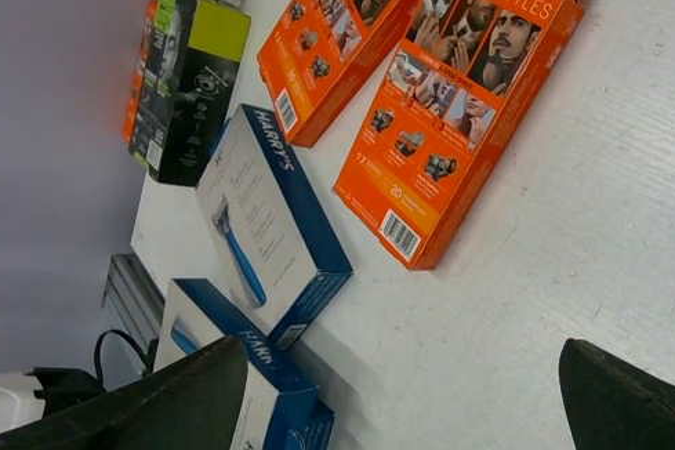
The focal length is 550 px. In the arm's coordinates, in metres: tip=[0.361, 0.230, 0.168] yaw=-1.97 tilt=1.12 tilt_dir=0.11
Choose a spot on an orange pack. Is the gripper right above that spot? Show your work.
Orange pack: pixel (496, 18)
Spot straight below the gripper: (633, 321)
Offset right in the picture ≈ -0.060 m
Offset up in the picture ≈ 0.163 m
Picture right, in the arm's axes = (cos(yaw), sin(yaw)) = (cos(-1.97), sin(-1.97)) = (-0.389, -0.921)
Picture up, in the arm's axes = (-sin(yaw), cos(yaw)) = (0.921, -0.389)
Move = offset right × picture right + offset up × picture up = -0.060 × (-0.389, -0.921) + 0.163 × (0.921, -0.389) = (0.173, -0.008) m
Goal = tip + move = (0.361, 0.230) + (0.173, -0.008) = (0.534, 0.222) m
Distance to move = √(0.173² + (-0.008)²) = 0.173 m
Lined up (within 0.02 m)? 0.173 ≥ 0.02, so no
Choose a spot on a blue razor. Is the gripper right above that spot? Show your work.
Blue razor: pixel (220, 218)
Spot straight below the gripper: (633, 321)
Offset right in the picture ≈ -0.353 m
Offset up in the picture ≈ 0.081 m
Picture right, in the arm's axes = (cos(yaw), sin(yaw)) = (cos(-1.97), sin(-1.97)) = (-0.389, -0.921)
Picture up, in the arm's axes = (-sin(yaw), cos(yaw)) = (0.921, -0.389)
Move = offset right × picture right + offset up × picture up = -0.353 × (-0.389, -0.921) + 0.081 × (0.921, -0.389) = (0.212, 0.294) m
Goal = tip + move = (0.361, 0.230) + (0.212, 0.294) = (0.573, 0.524) m
Distance to move = √(0.212² + 0.294²) = 0.362 m
Lined up (within 0.02 m)? 0.362 ≥ 0.02, so no
